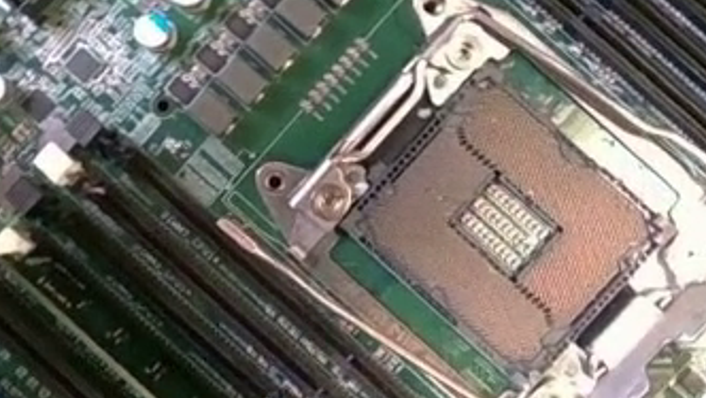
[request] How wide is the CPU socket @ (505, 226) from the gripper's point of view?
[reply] Probably around 2.3 in.
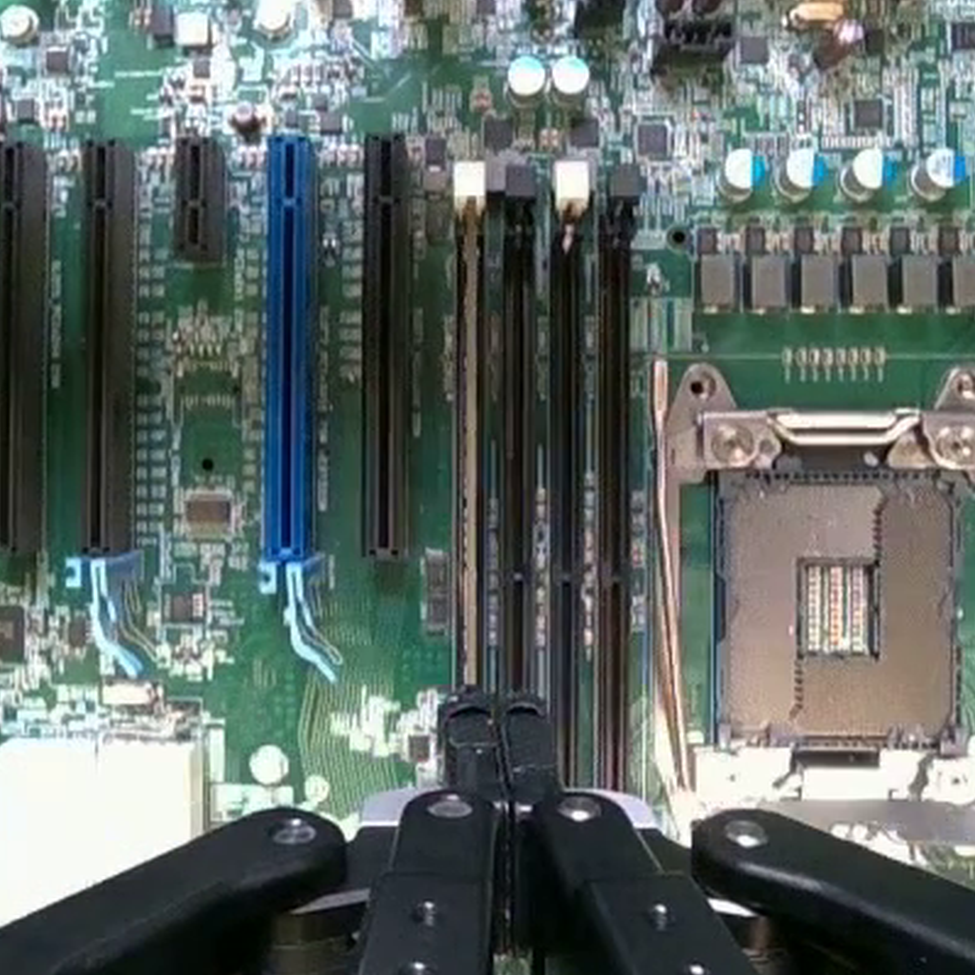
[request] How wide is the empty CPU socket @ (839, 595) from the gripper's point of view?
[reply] Probably around 1.9 in.
